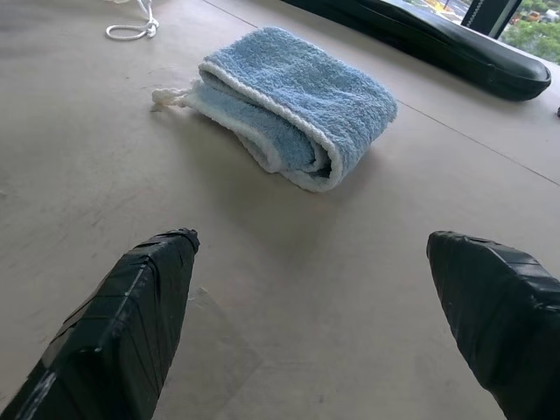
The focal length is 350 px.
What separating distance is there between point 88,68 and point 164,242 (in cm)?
23.8

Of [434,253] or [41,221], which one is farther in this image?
[41,221]

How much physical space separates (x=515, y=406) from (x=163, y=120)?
0.229 m

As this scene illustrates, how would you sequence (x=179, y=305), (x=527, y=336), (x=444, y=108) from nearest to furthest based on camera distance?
(x=527, y=336), (x=179, y=305), (x=444, y=108)

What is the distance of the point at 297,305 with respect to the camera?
151mm

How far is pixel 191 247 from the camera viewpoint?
9.9 cm

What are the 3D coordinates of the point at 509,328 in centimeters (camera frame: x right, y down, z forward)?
(4.4, 2.3, 6.5)

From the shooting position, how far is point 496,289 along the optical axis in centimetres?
7.0

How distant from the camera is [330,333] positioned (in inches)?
5.70

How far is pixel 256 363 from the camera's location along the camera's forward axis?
130 millimetres

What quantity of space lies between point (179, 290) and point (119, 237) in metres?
0.087

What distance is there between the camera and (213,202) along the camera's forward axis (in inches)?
7.46

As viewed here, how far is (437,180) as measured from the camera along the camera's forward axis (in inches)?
9.83

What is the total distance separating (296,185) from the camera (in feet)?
0.701

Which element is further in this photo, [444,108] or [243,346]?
[444,108]

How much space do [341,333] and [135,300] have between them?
0.105 metres

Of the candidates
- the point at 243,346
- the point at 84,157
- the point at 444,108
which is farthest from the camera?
the point at 444,108

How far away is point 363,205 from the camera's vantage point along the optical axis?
21.4 cm

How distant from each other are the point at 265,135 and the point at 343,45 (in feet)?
0.882

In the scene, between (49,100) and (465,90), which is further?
(465,90)

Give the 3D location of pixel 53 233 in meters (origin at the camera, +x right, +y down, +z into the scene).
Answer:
(-0.100, 0.011, 0.154)

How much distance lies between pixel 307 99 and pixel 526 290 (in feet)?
0.634

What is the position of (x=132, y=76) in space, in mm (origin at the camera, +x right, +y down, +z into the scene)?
(-110, -102, 264)
